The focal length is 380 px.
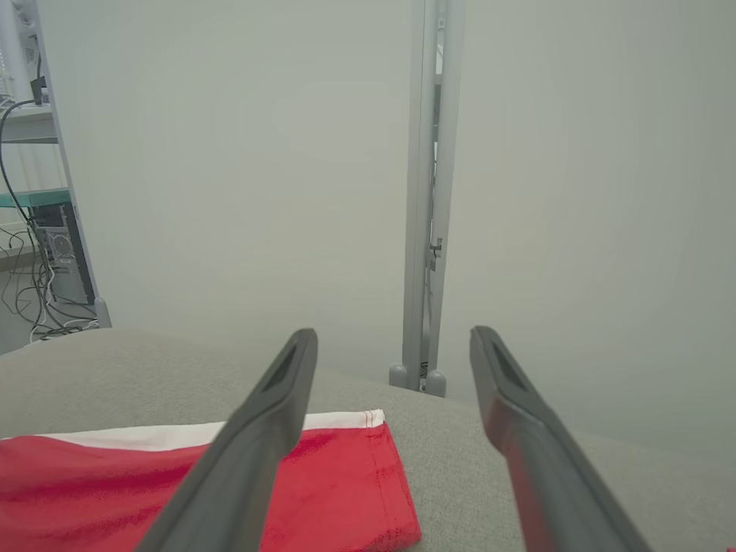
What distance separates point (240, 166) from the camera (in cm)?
77.7

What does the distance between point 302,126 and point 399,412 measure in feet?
1.736

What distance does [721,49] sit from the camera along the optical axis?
0.407 meters

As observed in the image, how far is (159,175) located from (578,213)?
87.6 cm

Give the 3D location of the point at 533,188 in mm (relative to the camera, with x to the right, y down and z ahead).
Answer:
(246, -131, 552)

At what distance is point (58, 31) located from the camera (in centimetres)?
86.9

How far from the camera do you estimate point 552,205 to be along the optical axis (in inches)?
21.44

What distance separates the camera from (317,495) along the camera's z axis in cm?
28.1

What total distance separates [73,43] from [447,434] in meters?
1.139

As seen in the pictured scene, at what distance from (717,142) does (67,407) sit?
0.826 metres

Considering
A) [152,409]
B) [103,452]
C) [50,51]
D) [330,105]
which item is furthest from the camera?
[50,51]

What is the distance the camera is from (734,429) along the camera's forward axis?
49.4cm

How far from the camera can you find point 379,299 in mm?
715

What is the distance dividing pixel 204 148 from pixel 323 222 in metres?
0.317

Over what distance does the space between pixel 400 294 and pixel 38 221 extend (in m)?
1.383

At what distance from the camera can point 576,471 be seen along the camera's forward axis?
62mm

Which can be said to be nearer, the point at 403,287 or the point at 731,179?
the point at 731,179

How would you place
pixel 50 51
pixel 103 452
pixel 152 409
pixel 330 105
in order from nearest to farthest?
pixel 103 452
pixel 152 409
pixel 330 105
pixel 50 51

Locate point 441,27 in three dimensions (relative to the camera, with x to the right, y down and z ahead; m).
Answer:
(0.110, -0.378, 0.560)

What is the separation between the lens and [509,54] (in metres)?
0.520

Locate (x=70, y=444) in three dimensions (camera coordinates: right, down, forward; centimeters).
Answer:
(-21.8, 12.4, 27.9)

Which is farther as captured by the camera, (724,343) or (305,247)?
(305,247)
